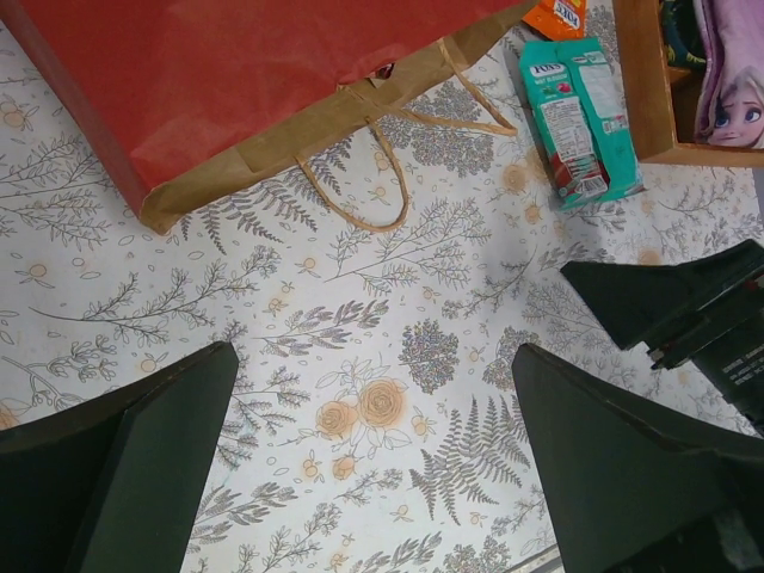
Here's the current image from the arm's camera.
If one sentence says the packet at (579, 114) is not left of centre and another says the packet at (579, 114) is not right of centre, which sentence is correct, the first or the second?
The first
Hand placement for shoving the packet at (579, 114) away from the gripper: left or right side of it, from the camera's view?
Left
